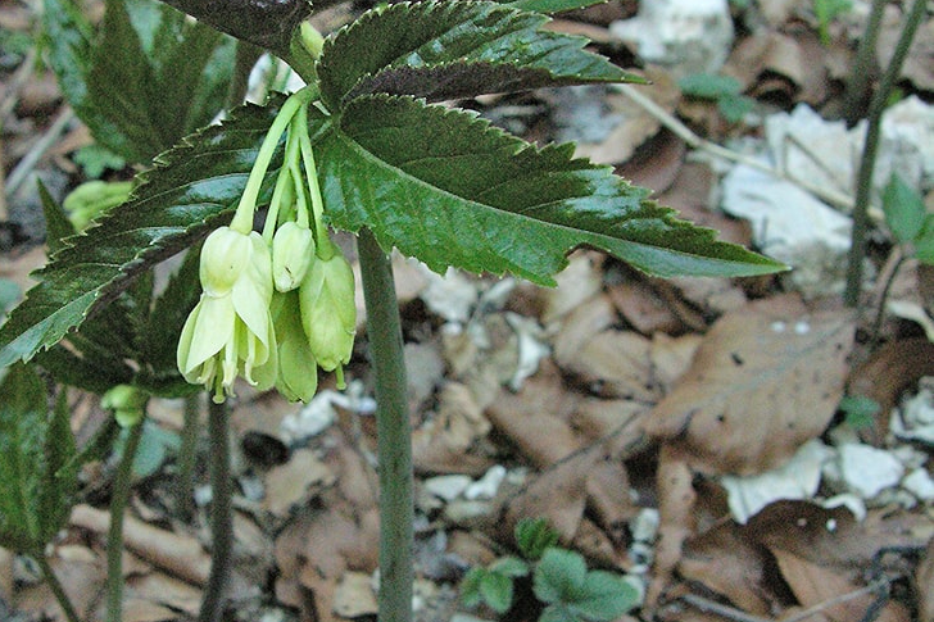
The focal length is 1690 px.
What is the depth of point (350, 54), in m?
0.31
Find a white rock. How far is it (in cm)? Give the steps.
Position in the image: (790, 226)
Endpoints: (730, 169), (844, 278)
Span in the image = sqrt((844 - 730)**2 + (278 - 169)**2) = 158 px
Real span ~ 5.6 cm
Depth = focal length * real span / span in the image = 1690 * 5.6 / 158 = 59.9 cm
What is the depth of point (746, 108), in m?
0.63
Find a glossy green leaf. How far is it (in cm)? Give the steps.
Position in the image: (499, 200)
Endpoints: (321, 153), (778, 269)
Span in the image = sqrt((778 - 321)**2 + (269 - 153)**2) = 471 px
Real span ~ 8.5 cm
Depth = focal length * real span / span in the image = 1690 * 8.5 / 471 = 30.5 cm
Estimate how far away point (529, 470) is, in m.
0.55
